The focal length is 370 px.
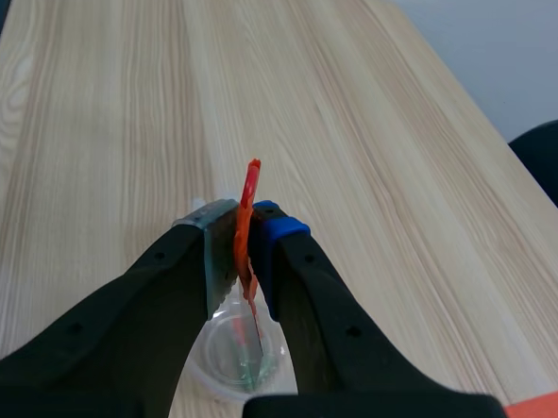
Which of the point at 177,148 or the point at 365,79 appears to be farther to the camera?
the point at 365,79

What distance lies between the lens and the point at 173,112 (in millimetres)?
389

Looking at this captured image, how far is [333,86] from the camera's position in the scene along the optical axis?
1.572 feet

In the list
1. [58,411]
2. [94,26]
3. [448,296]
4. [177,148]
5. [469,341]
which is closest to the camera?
[58,411]

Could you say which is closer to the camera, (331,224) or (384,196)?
(331,224)

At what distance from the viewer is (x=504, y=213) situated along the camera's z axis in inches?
16.09

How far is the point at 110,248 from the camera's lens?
0.290 metres

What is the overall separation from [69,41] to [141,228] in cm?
27.4

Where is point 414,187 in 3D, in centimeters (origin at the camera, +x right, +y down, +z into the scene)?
(14.8, -2.4, 40.2)

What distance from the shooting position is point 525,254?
380 mm

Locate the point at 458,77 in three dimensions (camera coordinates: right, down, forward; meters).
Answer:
(0.349, -0.256, 0.710)

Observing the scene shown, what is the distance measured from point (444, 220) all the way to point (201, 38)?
1.226 feet

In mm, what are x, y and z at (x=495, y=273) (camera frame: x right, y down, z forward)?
(211, 63, 357)

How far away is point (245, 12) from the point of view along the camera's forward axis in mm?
539

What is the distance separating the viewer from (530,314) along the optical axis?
0.337m

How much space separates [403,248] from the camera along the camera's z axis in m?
0.350

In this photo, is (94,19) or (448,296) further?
(94,19)

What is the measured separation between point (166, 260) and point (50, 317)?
0.723 feet

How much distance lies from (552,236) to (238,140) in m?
0.361

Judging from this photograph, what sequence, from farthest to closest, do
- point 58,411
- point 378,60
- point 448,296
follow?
point 378,60 → point 448,296 → point 58,411

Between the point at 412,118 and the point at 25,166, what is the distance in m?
0.429

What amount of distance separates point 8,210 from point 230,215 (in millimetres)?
263

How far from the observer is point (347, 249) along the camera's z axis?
1.106 feet
